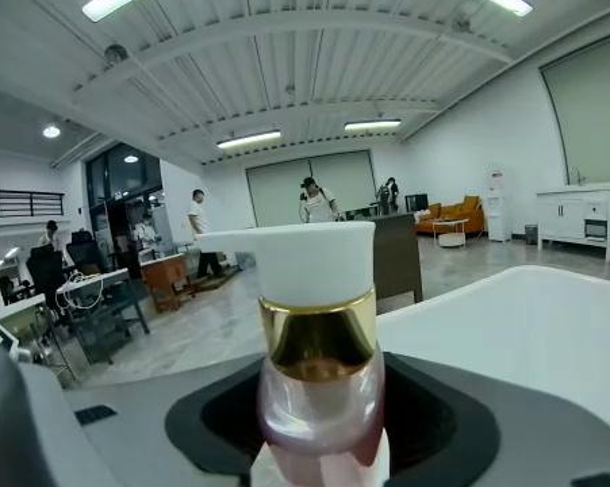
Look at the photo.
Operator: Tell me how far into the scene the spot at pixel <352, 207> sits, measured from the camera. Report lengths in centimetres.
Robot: 510.1 cm
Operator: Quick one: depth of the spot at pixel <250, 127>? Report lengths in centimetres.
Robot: 348.4 cm
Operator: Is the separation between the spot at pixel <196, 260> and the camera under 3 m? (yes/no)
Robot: No
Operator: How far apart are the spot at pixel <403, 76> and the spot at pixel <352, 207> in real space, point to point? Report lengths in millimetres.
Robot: 3141 mm
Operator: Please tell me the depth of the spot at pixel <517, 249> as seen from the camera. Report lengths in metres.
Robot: 1.909 m
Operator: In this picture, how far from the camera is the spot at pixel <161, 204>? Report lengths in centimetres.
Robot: 516.6 cm
